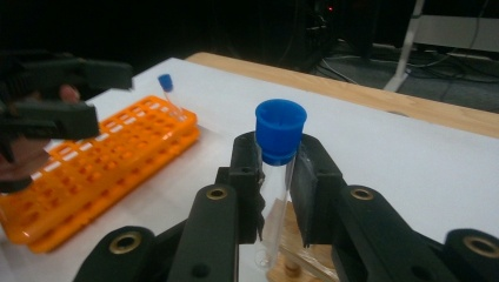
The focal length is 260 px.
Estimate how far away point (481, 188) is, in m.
0.279
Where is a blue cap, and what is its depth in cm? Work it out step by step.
Pixel: (281, 114)
Opposite edges: (281, 99), (281, 165)
Apparent size = 165 - 99 = 66 px
Actual size ≈ 1.9 cm
Distance from the camera = focal length · actual size / apparent size = 260 · 1.9 / 66 = 7.5 cm
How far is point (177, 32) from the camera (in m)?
1.476
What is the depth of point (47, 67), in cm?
20.5
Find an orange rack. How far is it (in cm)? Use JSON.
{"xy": [95, 168], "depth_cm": 31.1}
